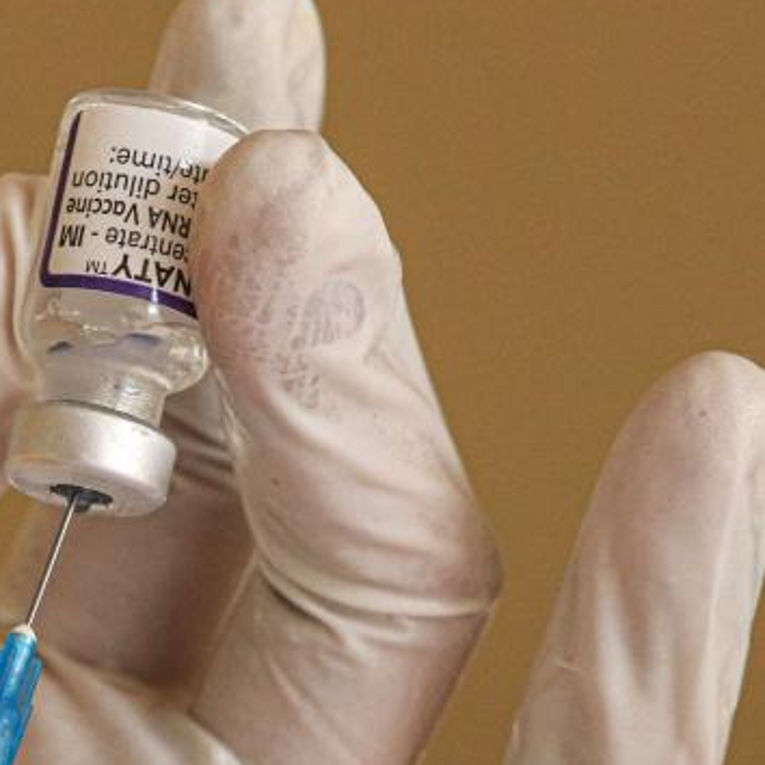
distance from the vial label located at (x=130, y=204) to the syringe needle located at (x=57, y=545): 2.9 centimetres.
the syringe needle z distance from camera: 28.7 centimetres.
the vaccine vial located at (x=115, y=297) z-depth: 28.5 centimetres.
